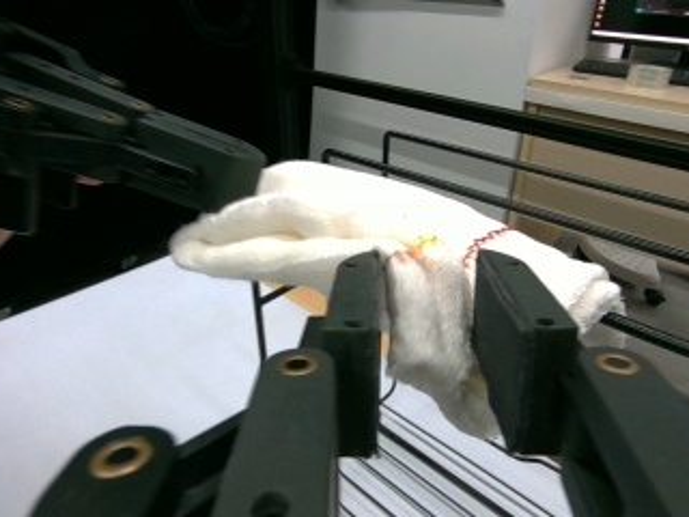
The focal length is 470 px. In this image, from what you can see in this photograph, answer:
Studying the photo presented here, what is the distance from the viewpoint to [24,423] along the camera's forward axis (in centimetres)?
43.2

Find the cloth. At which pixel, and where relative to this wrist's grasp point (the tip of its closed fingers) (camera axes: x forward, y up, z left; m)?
(362, 231), offset (0.033, 0.015, 0.013)

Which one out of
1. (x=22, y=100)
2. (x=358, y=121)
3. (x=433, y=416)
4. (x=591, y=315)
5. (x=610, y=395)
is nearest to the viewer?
(x=610, y=395)

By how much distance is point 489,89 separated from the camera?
1.32 metres

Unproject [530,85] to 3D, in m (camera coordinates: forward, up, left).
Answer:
(1.242, 0.478, -0.514)

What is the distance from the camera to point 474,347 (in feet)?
0.33

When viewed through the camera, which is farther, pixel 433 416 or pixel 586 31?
pixel 586 31

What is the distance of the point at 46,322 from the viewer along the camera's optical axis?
1.817 feet

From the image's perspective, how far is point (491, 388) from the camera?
0.09 meters

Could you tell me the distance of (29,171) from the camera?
0.461 ft

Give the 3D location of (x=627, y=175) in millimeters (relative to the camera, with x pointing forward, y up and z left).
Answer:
(1192, 224, -764)

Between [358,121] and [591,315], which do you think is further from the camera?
[358,121]

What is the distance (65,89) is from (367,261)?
0.13 meters

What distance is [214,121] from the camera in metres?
1.59

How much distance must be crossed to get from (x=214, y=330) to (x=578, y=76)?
1248 mm

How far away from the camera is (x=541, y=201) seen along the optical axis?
139.5 cm

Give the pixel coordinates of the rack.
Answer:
(621, 216)

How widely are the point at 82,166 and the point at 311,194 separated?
0.07 m

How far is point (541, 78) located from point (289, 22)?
2.504 feet
